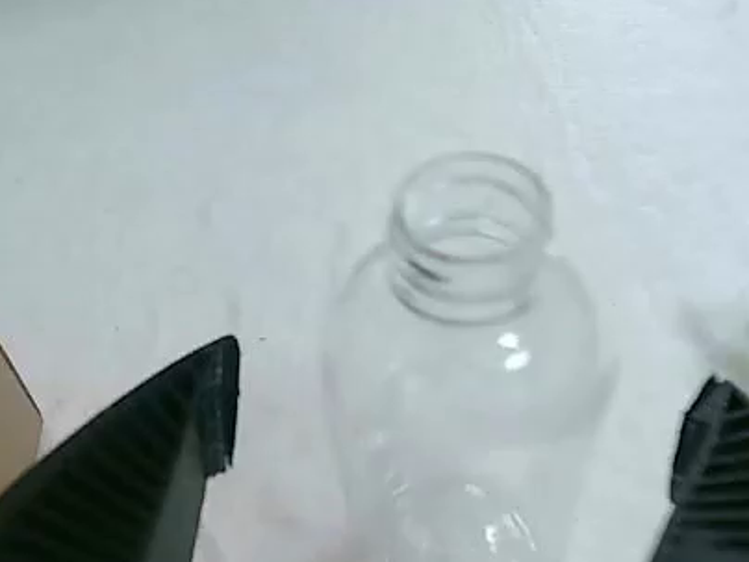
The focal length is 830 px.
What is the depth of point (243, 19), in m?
0.38
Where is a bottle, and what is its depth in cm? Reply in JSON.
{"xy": [469, 371], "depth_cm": 23.6}
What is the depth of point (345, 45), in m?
0.35
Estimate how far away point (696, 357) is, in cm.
23.1
